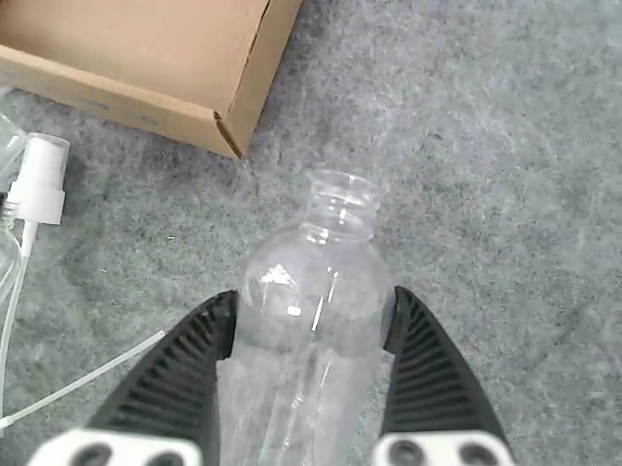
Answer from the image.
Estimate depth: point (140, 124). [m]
Estimated at 0.212 metres.
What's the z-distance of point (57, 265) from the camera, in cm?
21.8 centimetres or so.
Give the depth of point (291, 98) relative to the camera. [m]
It's 0.231 metres away.
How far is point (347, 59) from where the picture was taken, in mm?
The depth is 234 millimetres.
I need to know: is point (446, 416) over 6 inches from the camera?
nope
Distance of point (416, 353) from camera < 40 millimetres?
nope
